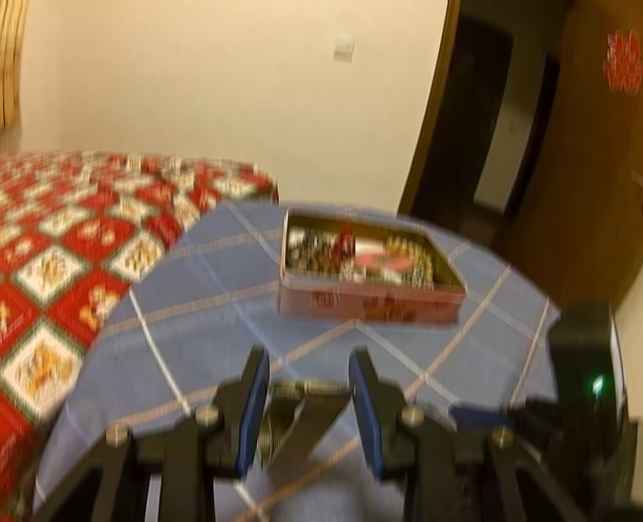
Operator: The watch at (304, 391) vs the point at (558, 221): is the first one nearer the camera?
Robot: Yes.
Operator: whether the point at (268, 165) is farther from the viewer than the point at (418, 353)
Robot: Yes.
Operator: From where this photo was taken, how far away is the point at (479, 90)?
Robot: 2.44 m.
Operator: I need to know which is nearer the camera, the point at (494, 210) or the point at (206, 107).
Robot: The point at (206, 107).
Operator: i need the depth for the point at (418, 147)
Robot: 1.40 m.
